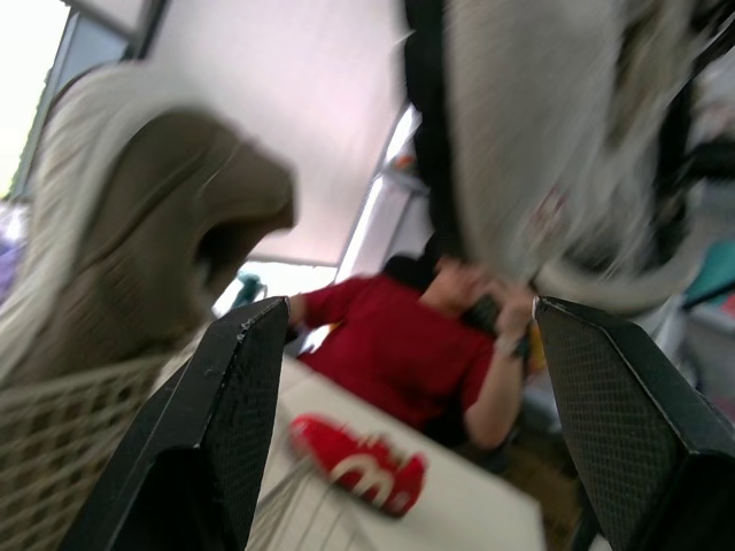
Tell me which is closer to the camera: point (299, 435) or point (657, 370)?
point (657, 370)

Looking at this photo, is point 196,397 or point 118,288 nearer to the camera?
point 196,397

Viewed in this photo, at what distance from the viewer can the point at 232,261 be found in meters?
0.24

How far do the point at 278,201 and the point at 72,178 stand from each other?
8.8 cm

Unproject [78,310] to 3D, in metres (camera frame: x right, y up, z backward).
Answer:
(-0.123, -0.016, -0.188)

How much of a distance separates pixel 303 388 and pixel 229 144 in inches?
21.86

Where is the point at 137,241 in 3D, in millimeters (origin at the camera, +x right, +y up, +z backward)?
(-98, 13, -188)

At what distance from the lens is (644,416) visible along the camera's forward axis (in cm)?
6.4

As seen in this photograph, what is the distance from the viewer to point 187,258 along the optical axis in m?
0.20

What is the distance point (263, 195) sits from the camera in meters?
0.21

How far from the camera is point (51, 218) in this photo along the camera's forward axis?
0.20m

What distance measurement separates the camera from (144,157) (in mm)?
191

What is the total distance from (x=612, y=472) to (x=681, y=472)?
0.01 metres

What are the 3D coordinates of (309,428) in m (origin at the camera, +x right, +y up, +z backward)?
(-0.070, -0.174, -0.505)

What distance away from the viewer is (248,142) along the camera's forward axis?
0.698ft

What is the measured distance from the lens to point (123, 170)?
190mm

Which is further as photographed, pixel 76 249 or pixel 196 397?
pixel 76 249

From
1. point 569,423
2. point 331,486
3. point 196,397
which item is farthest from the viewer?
point 331,486

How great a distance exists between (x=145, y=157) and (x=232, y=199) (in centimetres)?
3.9

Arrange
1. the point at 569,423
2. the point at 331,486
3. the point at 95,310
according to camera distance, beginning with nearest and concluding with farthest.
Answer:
the point at 569,423
the point at 95,310
the point at 331,486

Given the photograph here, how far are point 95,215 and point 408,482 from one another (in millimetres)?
409

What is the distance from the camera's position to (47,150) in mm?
200
